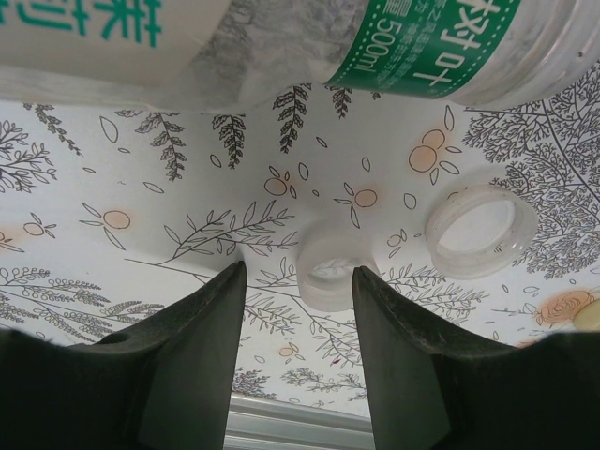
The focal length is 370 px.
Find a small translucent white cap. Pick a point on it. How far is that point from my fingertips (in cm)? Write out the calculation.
Where the fingertips would meet: at (297, 271), depth ≈ 14.9 cm
Small translucent white cap: at (482, 229), depth ≈ 15.1 cm
Forward = object depth - fingertip depth = 15.1 - 14.9 = 0.2 cm
Right of the fingertips ≈ 7.6 cm
Down from the fingertips ≈ -1.7 cm
Straight-line distance = sqrt(forward^2 + right^2 + down^2) = sqrt(0.2^2 + 7.6^2 + (-1.7)^2) = 7.8 cm
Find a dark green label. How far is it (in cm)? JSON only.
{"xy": [415, 47], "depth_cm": 6.4}
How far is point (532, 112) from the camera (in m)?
0.124
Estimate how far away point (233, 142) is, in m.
0.117
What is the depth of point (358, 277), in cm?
13.0
